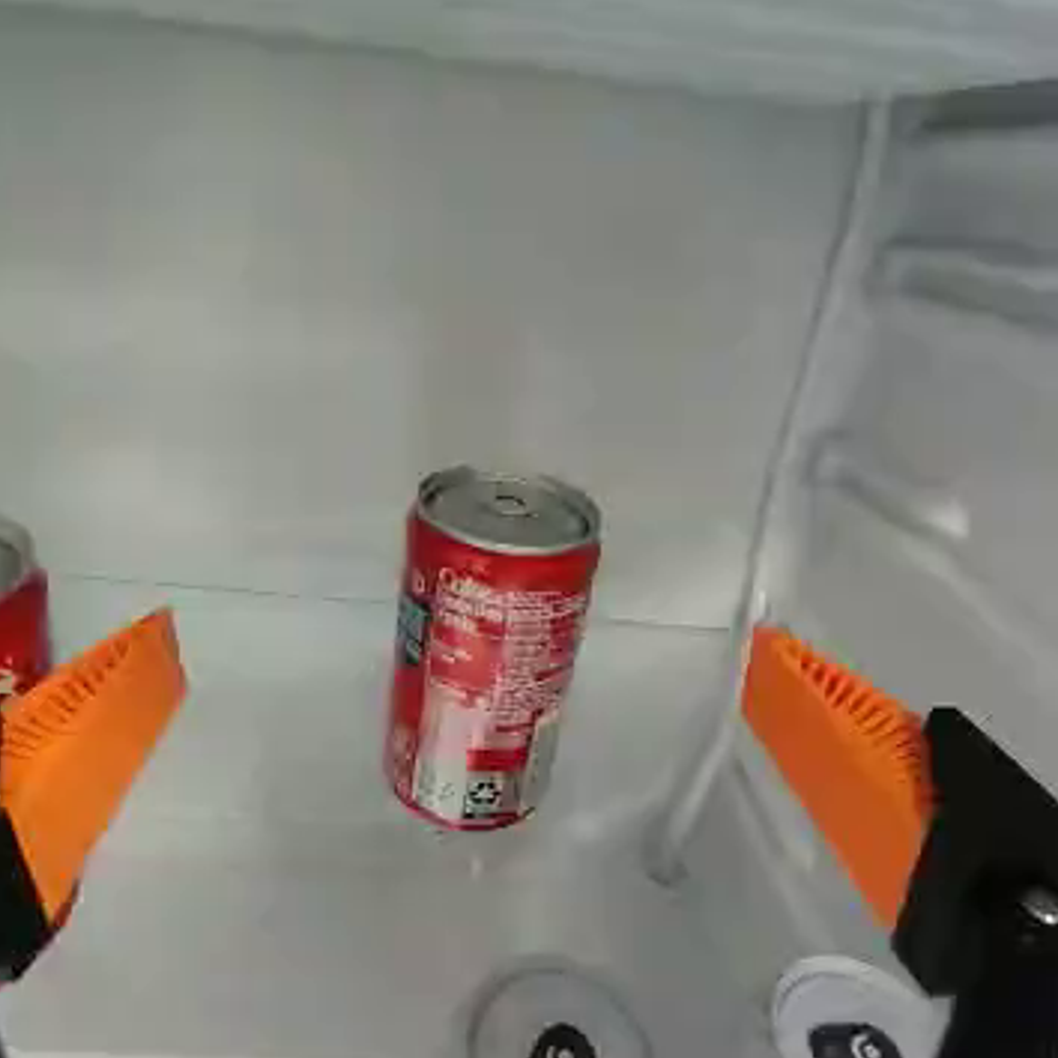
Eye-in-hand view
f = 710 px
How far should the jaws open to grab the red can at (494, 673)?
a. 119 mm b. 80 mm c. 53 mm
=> c.
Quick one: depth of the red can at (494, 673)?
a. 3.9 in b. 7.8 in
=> b.
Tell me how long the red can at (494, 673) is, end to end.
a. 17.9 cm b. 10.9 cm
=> b.
